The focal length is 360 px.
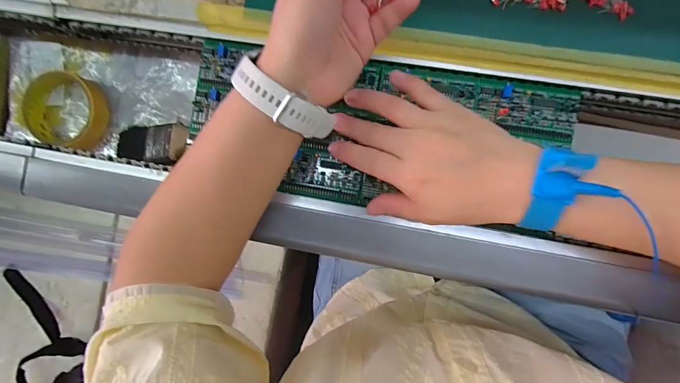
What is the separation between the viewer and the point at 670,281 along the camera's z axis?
290mm

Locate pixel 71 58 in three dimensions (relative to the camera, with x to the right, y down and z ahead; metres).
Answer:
(-0.334, -0.165, 0.418)

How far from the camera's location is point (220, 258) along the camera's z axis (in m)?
0.275

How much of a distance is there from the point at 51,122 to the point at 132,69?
0.124 metres

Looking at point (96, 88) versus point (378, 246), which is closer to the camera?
point (378, 246)

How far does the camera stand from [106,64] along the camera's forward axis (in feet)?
1.373

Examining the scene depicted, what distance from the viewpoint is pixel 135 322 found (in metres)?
0.235

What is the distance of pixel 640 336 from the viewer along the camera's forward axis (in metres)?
0.603

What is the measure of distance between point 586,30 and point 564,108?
67 mm

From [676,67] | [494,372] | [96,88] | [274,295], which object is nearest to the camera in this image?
[494,372]

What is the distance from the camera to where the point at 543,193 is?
225 mm

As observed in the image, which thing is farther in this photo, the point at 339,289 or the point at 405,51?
the point at 339,289

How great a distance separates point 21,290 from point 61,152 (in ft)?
1.335

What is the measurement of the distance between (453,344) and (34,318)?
2.110ft

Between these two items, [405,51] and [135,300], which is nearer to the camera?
[135,300]

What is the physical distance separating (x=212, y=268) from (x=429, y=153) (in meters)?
0.186

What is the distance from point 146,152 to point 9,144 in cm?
12.2

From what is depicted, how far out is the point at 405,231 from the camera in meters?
0.309

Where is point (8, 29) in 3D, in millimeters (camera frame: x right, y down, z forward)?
(-381, -186, 381)

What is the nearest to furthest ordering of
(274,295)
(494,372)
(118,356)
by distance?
(118,356)
(494,372)
(274,295)

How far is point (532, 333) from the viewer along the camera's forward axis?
41.6 centimetres

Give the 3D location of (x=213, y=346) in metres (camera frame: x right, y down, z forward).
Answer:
(-0.087, 0.106, 0.238)

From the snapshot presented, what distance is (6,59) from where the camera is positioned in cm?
41.4
